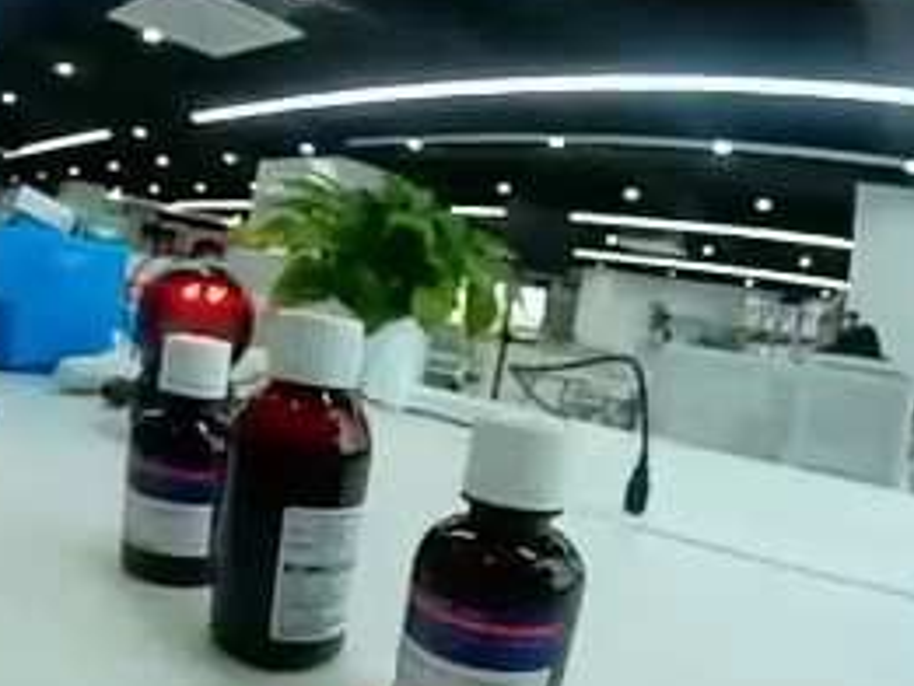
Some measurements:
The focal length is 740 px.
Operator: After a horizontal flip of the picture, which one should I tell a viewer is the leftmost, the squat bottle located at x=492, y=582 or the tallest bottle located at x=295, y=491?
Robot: the squat bottle
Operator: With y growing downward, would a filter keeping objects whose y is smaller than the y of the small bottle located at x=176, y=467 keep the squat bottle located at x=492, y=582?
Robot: no
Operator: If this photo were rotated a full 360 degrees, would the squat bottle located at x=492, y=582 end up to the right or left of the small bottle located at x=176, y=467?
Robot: right
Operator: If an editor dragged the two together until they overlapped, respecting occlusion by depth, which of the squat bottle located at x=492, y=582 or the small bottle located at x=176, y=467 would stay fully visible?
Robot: the squat bottle
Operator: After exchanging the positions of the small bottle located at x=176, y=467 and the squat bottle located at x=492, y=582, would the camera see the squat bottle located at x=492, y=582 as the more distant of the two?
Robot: yes
